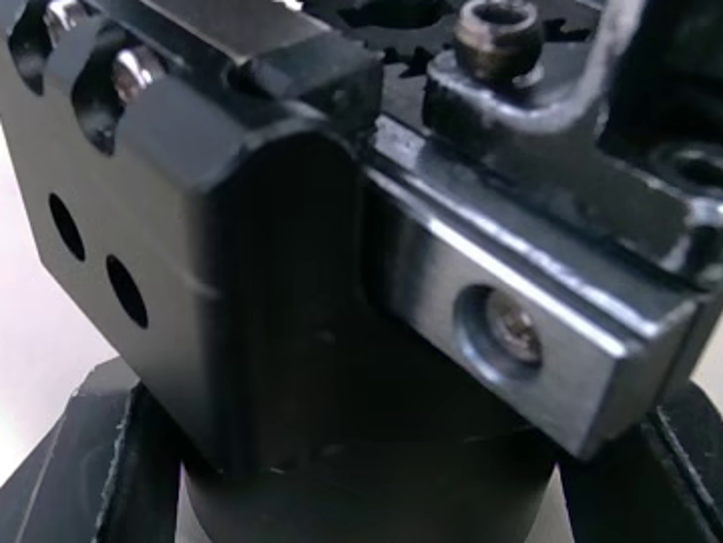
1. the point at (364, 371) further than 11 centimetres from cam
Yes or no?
no
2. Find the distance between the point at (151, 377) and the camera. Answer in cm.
About 6.5 centimetres.
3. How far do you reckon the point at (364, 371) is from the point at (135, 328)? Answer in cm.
The distance is about 1.9 centimetres.
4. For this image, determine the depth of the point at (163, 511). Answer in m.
About 0.074 metres from the camera.
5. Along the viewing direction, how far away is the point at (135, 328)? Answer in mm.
Maybe 64 millimetres.
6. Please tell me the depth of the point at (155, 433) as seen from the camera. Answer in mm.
Its depth is about 72 millimetres.
